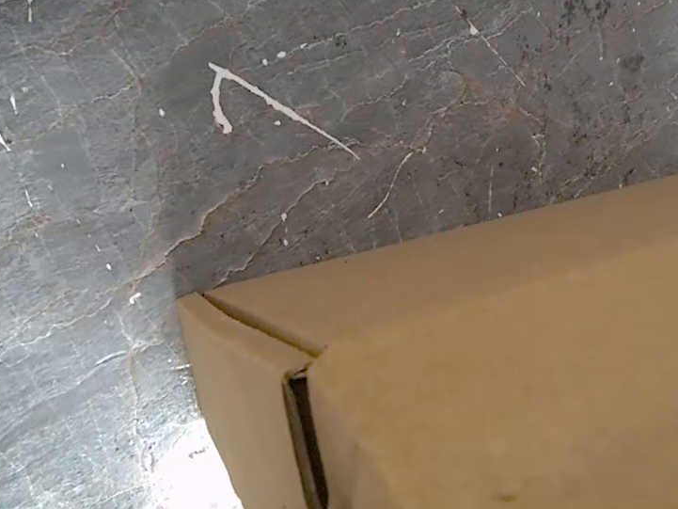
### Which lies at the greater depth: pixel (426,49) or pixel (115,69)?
Pixel (426,49)

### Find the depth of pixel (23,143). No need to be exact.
About 22 cm

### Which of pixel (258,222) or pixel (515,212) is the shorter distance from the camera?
Pixel (258,222)

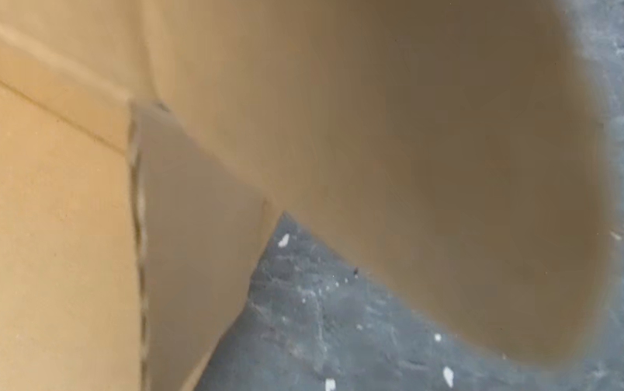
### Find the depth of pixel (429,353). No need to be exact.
About 26 cm

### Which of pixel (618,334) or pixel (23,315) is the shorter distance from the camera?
Pixel (23,315)

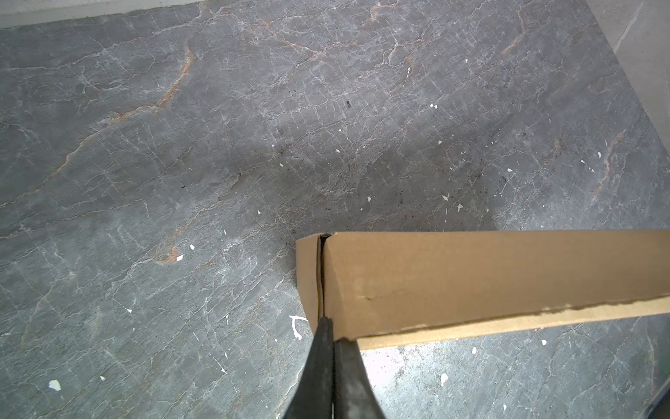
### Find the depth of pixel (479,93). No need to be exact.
About 37 cm

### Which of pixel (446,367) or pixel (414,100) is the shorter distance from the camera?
Pixel (446,367)

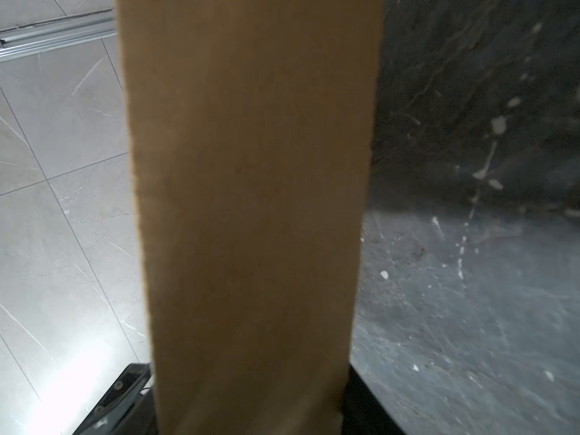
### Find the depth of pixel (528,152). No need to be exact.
About 9 cm

